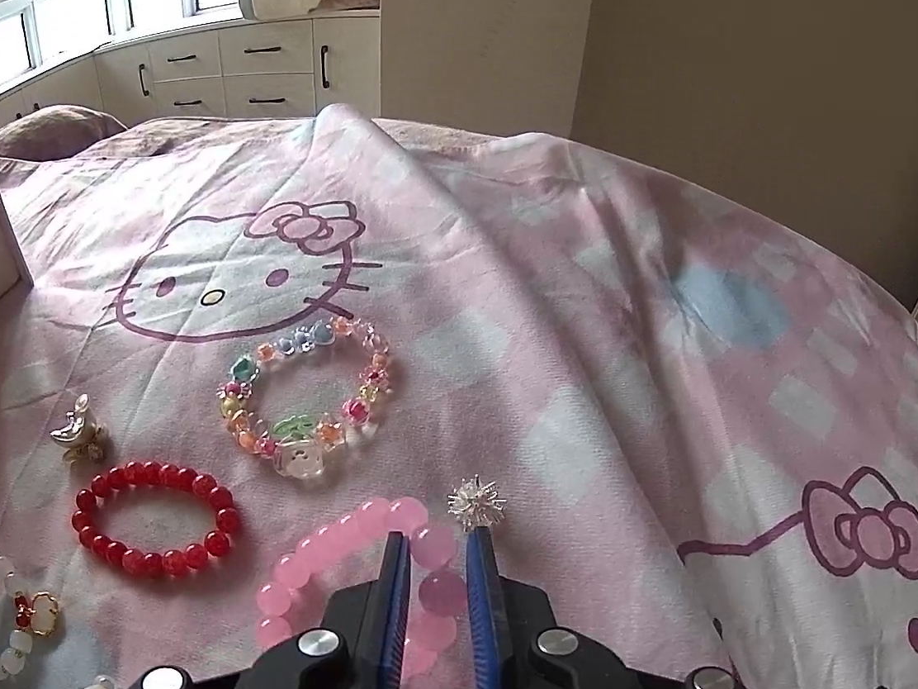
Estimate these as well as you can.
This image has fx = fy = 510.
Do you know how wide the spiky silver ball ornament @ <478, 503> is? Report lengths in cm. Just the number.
1.8
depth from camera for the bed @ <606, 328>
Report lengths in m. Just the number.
0.237
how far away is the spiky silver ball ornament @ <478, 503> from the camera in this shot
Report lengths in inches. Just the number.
7.0
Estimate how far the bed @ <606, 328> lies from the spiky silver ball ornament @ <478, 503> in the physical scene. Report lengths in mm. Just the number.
116
